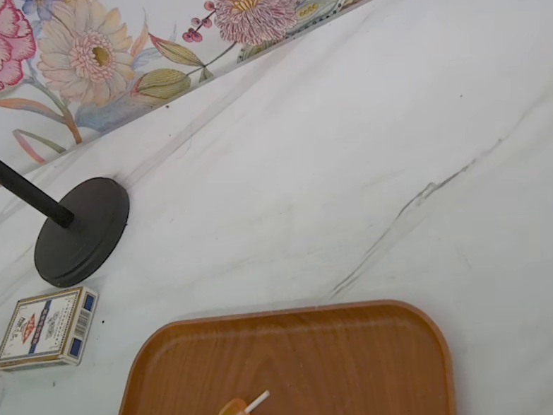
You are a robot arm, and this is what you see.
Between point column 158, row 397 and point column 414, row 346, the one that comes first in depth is point column 414, row 346.
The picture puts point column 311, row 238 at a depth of 13.4 inches.
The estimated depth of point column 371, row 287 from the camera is 11.7 inches.
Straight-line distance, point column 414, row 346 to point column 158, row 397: 7.1 inches.
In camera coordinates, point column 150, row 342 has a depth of 13.6 inches.
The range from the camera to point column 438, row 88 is 14.0 inches.
